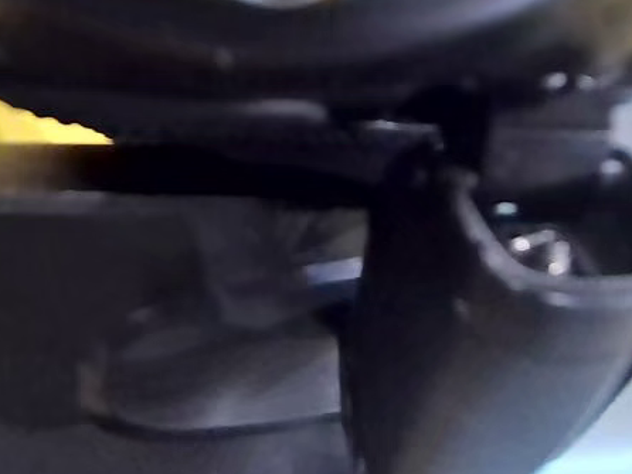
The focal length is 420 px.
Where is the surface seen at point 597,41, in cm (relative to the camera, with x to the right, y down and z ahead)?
(3.1, -2.2, 5.0)

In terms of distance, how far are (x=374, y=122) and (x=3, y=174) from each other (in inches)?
2.27

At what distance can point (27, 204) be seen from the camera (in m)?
0.06

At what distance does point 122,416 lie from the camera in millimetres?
110

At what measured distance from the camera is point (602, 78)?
0.05 m

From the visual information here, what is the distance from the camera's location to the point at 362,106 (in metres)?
0.06

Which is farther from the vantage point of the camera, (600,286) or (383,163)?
(383,163)

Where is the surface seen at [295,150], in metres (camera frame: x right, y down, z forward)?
(-0.003, -0.014, 0.071)

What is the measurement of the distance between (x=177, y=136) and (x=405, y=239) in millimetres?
38

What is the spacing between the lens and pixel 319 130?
6.5 centimetres

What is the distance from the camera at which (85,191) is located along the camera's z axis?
2.49 inches

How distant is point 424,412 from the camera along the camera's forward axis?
0.07 meters

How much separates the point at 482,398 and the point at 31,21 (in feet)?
0.25

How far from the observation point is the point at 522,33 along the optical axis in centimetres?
5.1

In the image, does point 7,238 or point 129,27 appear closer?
point 129,27

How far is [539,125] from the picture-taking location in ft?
0.18

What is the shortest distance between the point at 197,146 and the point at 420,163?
0.04 meters

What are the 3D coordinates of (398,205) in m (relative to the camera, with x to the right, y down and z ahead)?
(0.013, -0.005, 0.067)

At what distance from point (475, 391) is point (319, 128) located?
0.147 feet

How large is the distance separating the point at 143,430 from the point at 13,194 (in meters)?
0.08
